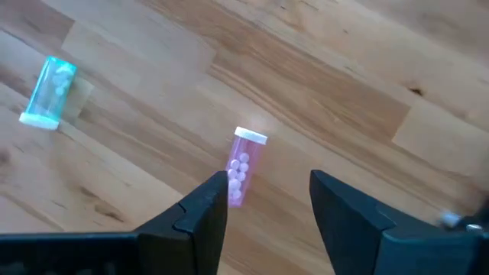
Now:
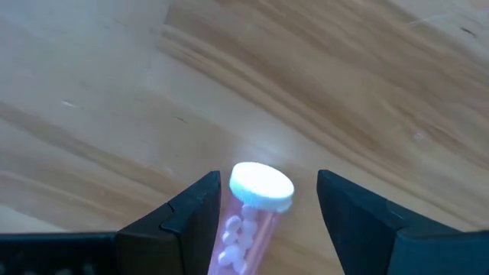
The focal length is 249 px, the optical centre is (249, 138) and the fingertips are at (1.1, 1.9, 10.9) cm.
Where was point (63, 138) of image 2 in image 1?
[151, 112]
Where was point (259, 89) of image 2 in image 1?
[253, 93]
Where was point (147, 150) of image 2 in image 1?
[193, 121]
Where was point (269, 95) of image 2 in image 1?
[258, 96]
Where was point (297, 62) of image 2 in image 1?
[272, 81]
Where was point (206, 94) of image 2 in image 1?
[227, 94]
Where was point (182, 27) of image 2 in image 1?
[219, 64]
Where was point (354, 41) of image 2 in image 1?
[298, 73]
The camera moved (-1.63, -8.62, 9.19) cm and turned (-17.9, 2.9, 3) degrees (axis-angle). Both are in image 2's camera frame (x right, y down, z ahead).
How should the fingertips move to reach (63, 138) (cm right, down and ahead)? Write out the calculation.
In image 1: (151, 112)
Lens distortion: small
With the camera's turn undone = (151, 112) rotated by (17.9, -2.9, -3) degrees = (123, 33)
Parallax in y = 33 - 138 = -105 px
Pixels from centre = 33 - 138 = -105 px
Depth = (focal length · move down - pixels from centre · move ahead) / parallax = (249 · (-8.62) - (-105) · 9.19) / (-105) = (-2146.38 - (-964.95)) / (-105) = -1181.43 / (-105) = 11.3 cm
Right of the camera = (x - centre x) · depth / focal length = (63 - 249) · 11.3 / 249 = -8.4 cm
Down from the camera = (y - centre y) · depth / focal length = (138 - 138) · 11.3 / 249 = 0.0 cm
From the fingertips = (right, down, depth) - fingertips = (-8.4, 0.0, 11.3) - (1.1, 1.9, 10.9) = (-9.5, -1.9, 0.4) cm
Would the fingertips close on that exact spot? no
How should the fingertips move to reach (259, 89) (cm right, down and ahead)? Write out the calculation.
In image 1: (253, 93)
Lens distortion: small
With the camera's turn undone = (253, 93) rotated by (17.9, -2.9, -3) degrees = (235, 5)
Parallax in y = 5 - 89 = -84 px
Pixels from centre = 5 - 138 = -133 px
Depth = (focal length · move down - pixels from centre · move ahead) / parallax = (249 · (-8.62) - (-133) · 9.19) / (-84) = (-2146.38 - (-1222.27)) / (-84) = -924.11 / (-84) = 11.0 cm
Right of the camera = (x - centre x) · depth / focal length = (259 - 249) · 11.0 / 249 = 0.4 cm
Down from the camera = (y - centre y) · depth / focal length = (89 - 138) · 11.0 / 249 = -2.2 cm
From the fingertips = (right, down, depth) - fingertips = (0.4, -2.2, 11.0) - (1.1, 1.9, 10.9) = (-0.7, -4.1, 0.1) cm
Would the fingertips close on that exact spot? no
